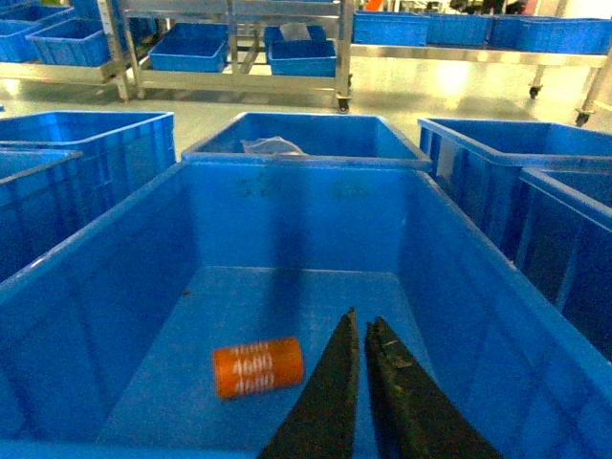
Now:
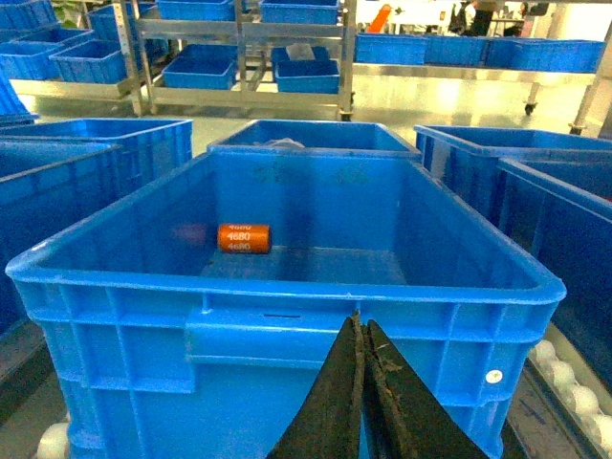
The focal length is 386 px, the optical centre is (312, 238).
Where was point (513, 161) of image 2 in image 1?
[538, 171]
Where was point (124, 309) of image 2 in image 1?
out of view
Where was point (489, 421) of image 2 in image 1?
out of view
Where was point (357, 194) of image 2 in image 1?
[356, 210]
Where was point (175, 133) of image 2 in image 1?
[153, 129]
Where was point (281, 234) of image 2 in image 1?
[270, 255]
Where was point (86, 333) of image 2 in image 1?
out of view
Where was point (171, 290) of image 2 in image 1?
out of view
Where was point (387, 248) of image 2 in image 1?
[391, 270]
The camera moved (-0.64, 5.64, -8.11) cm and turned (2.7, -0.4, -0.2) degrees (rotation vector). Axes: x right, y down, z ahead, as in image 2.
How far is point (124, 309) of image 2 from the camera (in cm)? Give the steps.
Same point in image 1: out of view, so can't triangulate
Depth by eye ≈ 21.4 cm
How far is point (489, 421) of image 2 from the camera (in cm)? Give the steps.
Same point in image 1: out of view, so can't triangulate
Depth by eye ≈ 24.7 cm
